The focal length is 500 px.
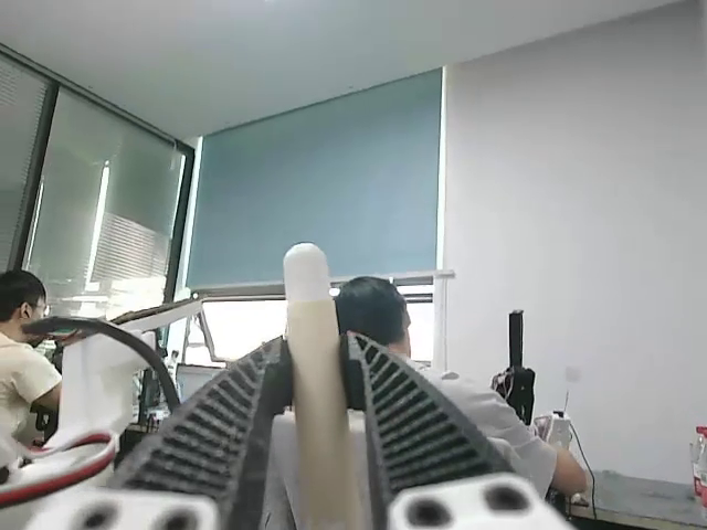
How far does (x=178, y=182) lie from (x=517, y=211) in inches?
79.82

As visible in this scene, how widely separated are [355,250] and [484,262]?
0.613 m

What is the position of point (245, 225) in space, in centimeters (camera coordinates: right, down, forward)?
(-55.2, -18.9, 272.2)

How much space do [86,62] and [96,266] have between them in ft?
3.261

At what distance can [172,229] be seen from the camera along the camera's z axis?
2.970 meters

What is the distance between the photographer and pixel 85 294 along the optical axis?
254.9 cm

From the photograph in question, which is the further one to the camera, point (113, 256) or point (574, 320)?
point (113, 256)

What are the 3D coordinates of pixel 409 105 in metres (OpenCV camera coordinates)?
(0.283, -0.711, 2.301)

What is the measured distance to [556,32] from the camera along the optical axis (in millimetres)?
1974

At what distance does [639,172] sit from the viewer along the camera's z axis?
1704mm

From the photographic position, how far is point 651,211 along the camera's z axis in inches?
65.14

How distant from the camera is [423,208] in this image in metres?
2.147

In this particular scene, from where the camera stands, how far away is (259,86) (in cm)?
245.2

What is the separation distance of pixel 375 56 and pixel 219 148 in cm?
120.9

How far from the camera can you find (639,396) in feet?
5.118

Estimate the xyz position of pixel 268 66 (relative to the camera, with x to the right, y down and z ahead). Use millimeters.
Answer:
(-359, -888, 2303)

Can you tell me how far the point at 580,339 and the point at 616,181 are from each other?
1.834 ft

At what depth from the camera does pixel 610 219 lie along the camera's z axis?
172.2 cm

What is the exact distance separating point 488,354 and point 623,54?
119.2 cm

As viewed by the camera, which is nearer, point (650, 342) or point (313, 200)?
point (650, 342)
